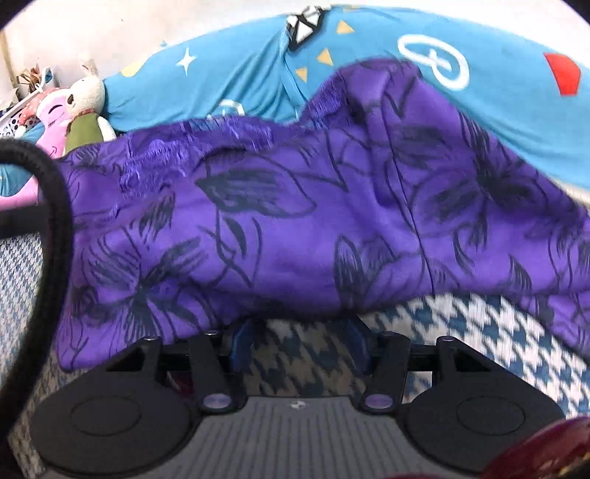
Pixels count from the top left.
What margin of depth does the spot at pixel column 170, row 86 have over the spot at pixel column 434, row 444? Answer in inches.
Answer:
12.8
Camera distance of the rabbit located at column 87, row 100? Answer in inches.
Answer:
14.9
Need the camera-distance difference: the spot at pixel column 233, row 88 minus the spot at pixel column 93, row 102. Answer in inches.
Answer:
-2.5
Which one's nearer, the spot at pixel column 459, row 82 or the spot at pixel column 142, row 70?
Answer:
spot at pixel column 459, row 82
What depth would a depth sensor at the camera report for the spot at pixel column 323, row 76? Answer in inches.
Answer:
11.0
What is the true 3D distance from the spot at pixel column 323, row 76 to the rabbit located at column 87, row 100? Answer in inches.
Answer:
19.6
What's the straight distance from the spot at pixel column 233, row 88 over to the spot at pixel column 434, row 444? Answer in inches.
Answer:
16.4
